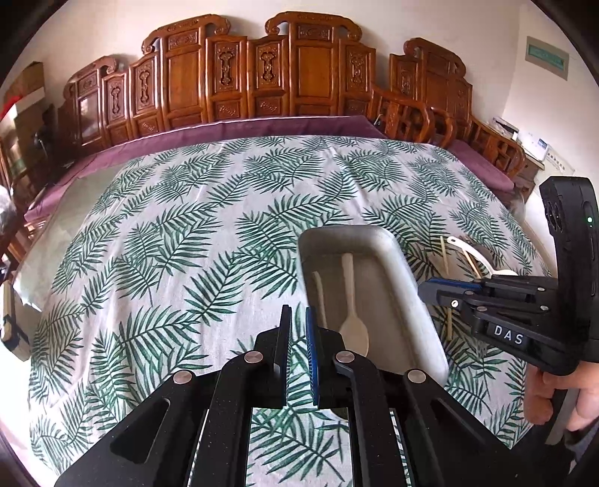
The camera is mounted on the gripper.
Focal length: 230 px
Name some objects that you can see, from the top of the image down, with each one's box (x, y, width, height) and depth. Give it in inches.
purple seat cushion: [25, 116, 362, 106], 39.2 in
metal tray: [298, 225, 150, 160], 9.5 in
white spoon: [447, 236, 71, 40], 13.1 in
white spoon: [339, 253, 30, 103], 9.5 in

